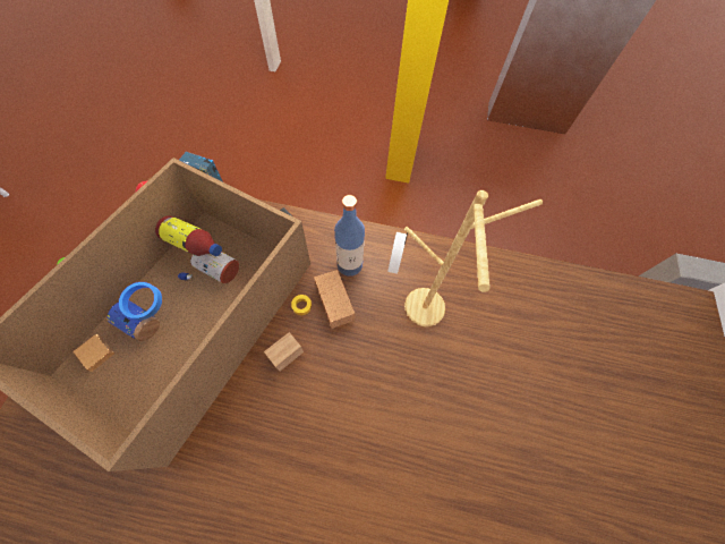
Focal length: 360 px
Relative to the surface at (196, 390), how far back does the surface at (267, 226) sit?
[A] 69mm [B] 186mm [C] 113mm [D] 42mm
[B]
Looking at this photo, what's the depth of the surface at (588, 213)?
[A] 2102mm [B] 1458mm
[A]
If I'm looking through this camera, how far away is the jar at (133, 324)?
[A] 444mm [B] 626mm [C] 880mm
[C]
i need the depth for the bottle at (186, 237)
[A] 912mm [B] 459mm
[A]
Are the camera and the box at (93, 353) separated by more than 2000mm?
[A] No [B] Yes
[A]
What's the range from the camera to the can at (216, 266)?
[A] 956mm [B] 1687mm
[A]
